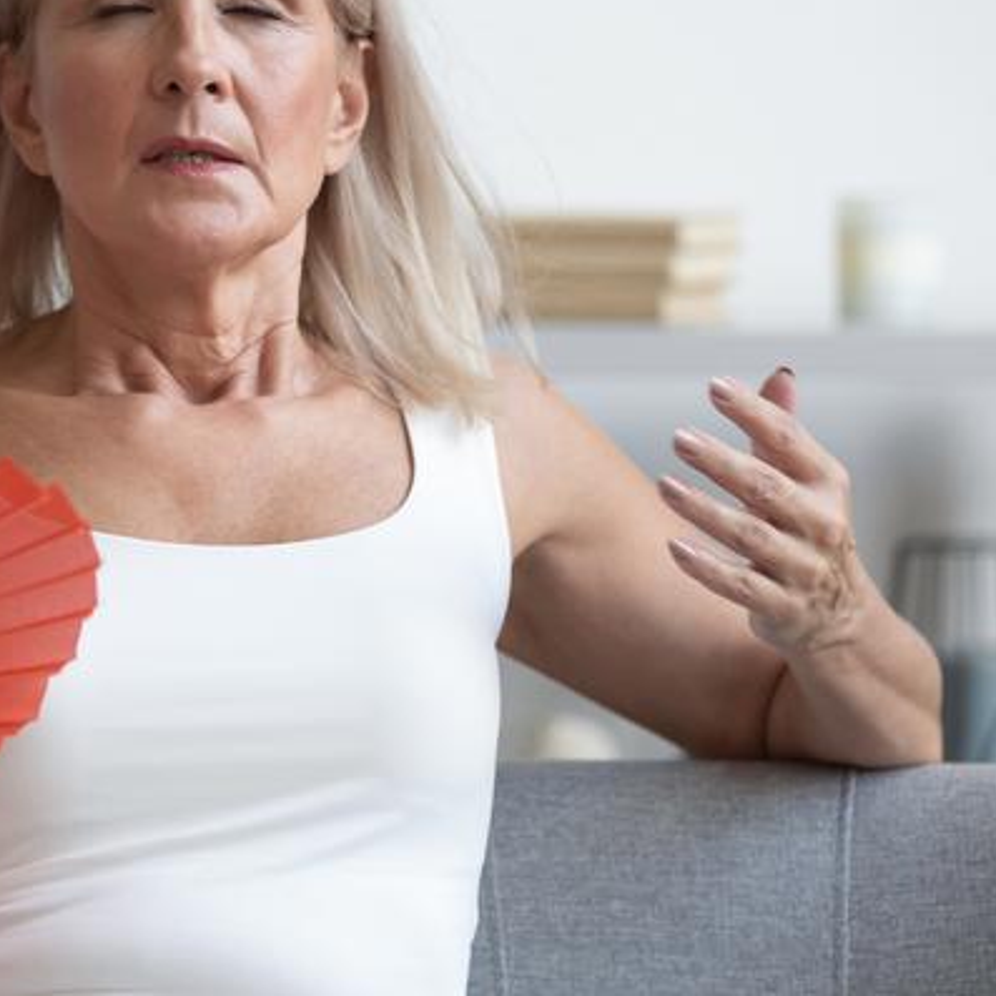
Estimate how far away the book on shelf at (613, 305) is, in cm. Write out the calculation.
Endpoints: (527, 300), (723, 305)
Actual span ≈ 26.3 cm
Span in pixels = √((723 - 527)² + (305 - 300)²) = 196 px
Focal length ≈ 2800 px
Distance from the camera = focal length × actual span / span in pixels = 2800 × 26.3 / 196 = 375.7 cm
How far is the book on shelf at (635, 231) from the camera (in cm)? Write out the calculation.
Endpoints: (507, 231), (738, 231)
Actual span ≈ 30.9 cm
Span in pixels = 738 - 507 = 231 px
Distance from the camera = focal length × actual span / span in pixels = 2800 × 30.9 / 231 = 374.5 cm
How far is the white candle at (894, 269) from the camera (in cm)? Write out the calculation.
Endpoints: (887, 198), (887, 325)
Actual span ≈ 17.7 cm
Span in pixels = 325 - 198 = 127 px
Distance from the camera = focal length × actual span / span in pixels = 2800 × 17.7 / 127 = 390.2 cm
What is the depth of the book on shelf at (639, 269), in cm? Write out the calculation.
Endpoints: (519, 258), (733, 273)
Actual span ≈ 28.7 cm
Span in pixels = √((733 - 519)² + (273 - 258)²) = 215 px
Distance from the camera = focal length × actual span / span in pixels = 2800 × 28.7 / 215 = 373.8 cm
